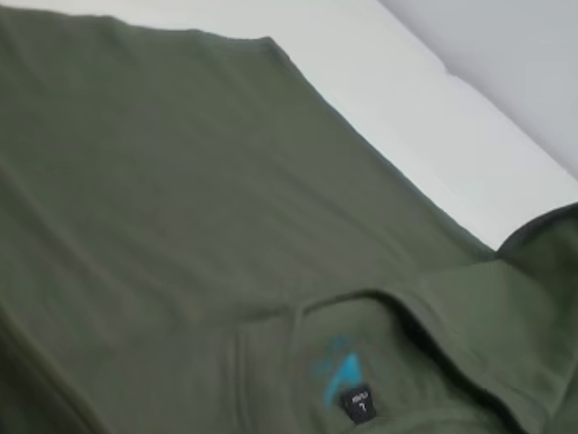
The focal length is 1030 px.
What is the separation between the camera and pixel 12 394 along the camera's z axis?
312mm

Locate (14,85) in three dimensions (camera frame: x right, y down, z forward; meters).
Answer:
(-0.126, -0.060, 0.475)

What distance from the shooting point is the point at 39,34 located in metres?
0.527

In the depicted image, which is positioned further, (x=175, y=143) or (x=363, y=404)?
(x=175, y=143)

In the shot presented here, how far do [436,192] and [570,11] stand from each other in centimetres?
33.2

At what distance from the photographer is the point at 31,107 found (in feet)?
1.537

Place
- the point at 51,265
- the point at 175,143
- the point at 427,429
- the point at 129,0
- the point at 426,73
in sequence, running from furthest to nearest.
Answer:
1. the point at 426,73
2. the point at 129,0
3. the point at 175,143
4. the point at 427,429
5. the point at 51,265

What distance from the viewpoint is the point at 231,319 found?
1.385ft

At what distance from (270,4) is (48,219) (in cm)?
45.0

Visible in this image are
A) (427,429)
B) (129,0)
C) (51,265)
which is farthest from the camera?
(129,0)

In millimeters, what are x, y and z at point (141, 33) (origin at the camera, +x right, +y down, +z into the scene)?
(-85, -106, 599)

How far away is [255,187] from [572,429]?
0.649 ft

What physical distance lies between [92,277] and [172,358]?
0.148 feet

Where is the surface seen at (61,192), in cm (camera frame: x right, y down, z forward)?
(-9.5, -1.0, 42.9)

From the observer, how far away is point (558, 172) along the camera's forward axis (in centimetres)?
92.2

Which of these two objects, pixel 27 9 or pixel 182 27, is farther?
pixel 182 27

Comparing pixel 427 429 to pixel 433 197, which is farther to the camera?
pixel 433 197

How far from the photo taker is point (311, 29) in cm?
82.6

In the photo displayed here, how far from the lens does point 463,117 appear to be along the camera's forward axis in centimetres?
88.6

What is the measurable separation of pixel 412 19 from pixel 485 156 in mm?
249

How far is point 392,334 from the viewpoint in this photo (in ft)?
1.610

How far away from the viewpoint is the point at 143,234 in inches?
17.26

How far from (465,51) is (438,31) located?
36 millimetres
